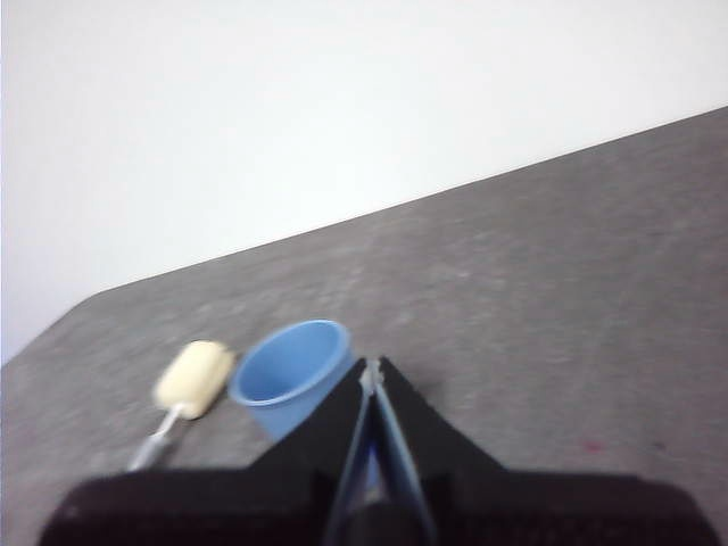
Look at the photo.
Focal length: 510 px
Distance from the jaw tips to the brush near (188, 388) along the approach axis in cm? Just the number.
32.7
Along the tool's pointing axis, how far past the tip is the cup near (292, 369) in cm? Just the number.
21.3
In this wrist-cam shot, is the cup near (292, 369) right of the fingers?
No.
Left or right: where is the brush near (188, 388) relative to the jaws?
left
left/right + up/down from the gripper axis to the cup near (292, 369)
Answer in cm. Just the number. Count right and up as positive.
-5.9, -13.3
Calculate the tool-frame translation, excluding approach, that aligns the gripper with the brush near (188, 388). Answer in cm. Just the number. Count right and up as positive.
-18.6, -22.6
